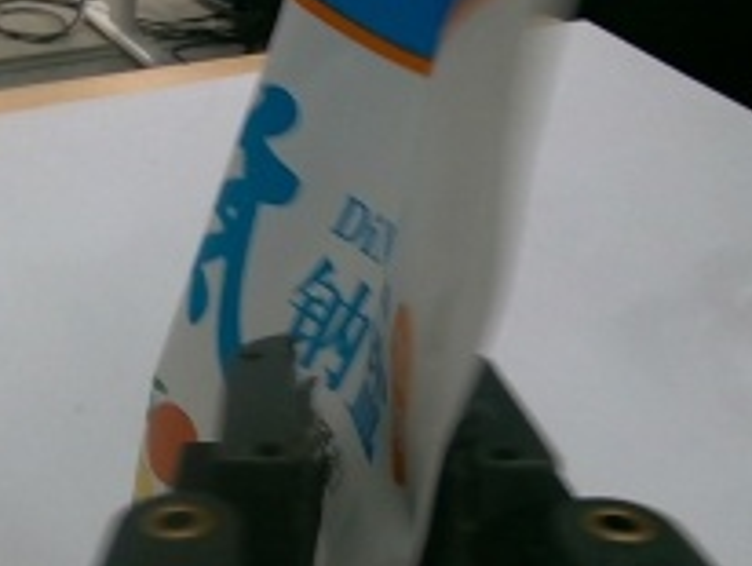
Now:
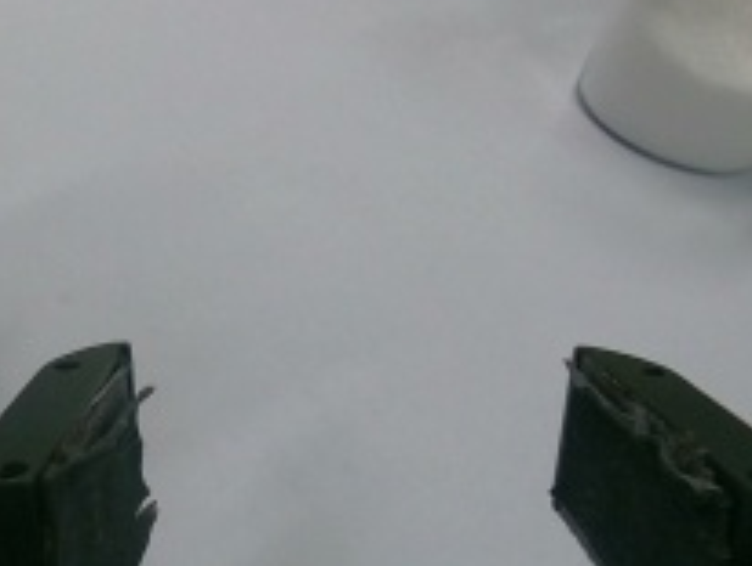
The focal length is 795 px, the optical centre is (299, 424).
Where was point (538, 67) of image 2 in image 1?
[741, 349]
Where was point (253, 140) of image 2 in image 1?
hidden
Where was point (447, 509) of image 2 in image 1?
out of view
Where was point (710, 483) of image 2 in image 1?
on the gripper
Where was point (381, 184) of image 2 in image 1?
hidden
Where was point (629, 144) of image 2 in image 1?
out of view
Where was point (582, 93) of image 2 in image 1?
out of view
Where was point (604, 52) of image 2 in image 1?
out of view
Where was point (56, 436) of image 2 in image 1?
on the gripper
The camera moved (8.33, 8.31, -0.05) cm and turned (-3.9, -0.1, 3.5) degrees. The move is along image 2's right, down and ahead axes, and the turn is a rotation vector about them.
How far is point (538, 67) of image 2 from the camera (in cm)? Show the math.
Match in image 1: (741, 349)
Lens distortion: small
Corrected for the turn = (741, 349) rotated by (3.9, 0.1, -3.5) degrees = (740, 267)
Disparity in x = 740 − 538 = 202 px
Pixels from centre = 740 − 299 = 441 px
Depth = (focal length × move right − pixels from centre × move ahead) / disparity = (795 × 8.33 − 441 × (-0.05)) / 202 = (6622.35 − (-22.05)) / 202 = 6644.4 / 202 = 32.9 cm
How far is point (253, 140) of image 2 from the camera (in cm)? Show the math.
Match in image 1: hidden, so can't triangulate
Depth ≈ 25.2 cm
